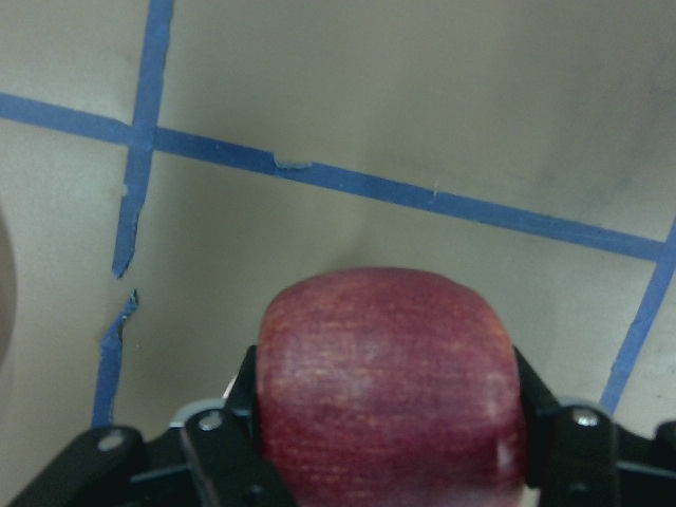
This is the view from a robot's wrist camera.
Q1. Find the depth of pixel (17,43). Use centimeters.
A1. 19.2 centimeters

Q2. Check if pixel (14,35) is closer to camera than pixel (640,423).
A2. yes

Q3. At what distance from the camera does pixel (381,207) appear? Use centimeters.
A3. 21.6 centimeters

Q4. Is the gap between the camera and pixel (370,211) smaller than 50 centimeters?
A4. yes

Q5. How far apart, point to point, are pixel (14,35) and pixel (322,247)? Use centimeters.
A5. 14.7 centimeters

